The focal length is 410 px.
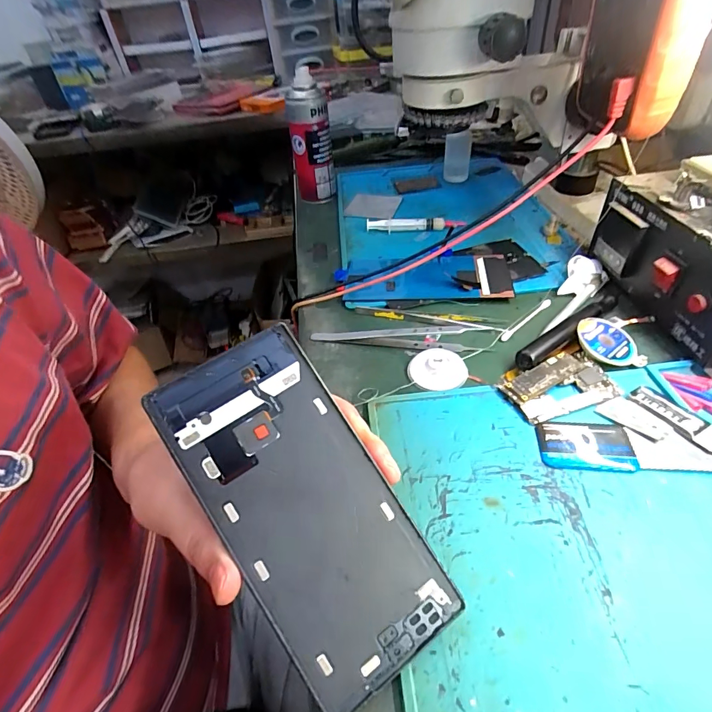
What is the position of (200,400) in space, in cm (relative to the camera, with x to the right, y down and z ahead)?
(-7.4, 2.1, 19.7)

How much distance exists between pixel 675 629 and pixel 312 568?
0.170 meters

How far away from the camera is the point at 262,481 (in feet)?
0.629

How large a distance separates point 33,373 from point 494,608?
11.00 inches

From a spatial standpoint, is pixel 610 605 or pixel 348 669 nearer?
pixel 348 669

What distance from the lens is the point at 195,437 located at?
19.1 centimetres

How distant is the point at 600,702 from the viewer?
0.175 metres

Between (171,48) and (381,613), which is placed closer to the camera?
(381,613)

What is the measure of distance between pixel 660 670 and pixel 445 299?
0.944 feet

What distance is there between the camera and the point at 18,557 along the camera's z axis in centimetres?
22.7

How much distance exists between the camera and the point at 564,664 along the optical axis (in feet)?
0.609

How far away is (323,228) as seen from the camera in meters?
0.534

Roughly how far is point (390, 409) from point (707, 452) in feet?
0.645

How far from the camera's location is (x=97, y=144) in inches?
33.98

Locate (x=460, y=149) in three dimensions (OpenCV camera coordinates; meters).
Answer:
(0.137, -0.272, 0.547)

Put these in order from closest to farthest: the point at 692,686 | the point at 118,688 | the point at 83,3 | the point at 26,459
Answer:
the point at 692,686
the point at 26,459
the point at 118,688
the point at 83,3

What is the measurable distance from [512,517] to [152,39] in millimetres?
1341

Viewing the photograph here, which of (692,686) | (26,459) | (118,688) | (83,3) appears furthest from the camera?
(83,3)

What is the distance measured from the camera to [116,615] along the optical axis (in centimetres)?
25.9

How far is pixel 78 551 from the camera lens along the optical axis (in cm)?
25.6

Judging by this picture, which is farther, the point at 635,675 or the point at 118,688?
the point at 118,688

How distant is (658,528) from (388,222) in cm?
39.1

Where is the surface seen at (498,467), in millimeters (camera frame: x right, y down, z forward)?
(90, 70, 261)
